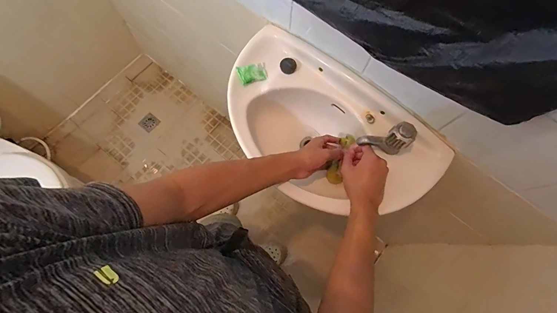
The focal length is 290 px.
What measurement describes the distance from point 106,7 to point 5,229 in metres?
1.722

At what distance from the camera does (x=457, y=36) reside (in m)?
0.376

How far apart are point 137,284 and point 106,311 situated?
1.35 inches

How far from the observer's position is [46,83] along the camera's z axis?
5.116ft

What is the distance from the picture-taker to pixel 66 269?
0.197 m

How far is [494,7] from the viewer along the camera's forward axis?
1.088 feet

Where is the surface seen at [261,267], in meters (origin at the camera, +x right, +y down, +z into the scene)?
(-0.032, 0.209, 0.539)

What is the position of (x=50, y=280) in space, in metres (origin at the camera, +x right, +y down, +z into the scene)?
(-0.146, 0.080, 0.184)

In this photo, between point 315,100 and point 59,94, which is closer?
point 315,100

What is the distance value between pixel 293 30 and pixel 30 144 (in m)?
1.684

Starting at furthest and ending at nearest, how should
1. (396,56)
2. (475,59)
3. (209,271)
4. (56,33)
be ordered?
(56,33) → (396,56) → (475,59) → (209,271)

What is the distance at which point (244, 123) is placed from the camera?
661mm

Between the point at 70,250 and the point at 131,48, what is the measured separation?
6.069 feet

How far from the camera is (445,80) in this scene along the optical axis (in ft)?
1.393

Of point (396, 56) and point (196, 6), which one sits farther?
point (196, 6)

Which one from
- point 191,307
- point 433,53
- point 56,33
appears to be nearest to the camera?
point 191,307

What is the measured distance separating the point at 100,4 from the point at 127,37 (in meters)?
0.226

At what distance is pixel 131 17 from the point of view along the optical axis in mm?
1631

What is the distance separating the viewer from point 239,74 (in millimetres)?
652

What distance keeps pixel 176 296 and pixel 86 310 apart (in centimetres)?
7.2

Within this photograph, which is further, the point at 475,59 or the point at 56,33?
the point at 56,33

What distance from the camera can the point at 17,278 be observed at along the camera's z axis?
170 mm

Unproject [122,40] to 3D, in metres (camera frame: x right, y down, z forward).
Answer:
(-0.913, -0.679, 1.671)
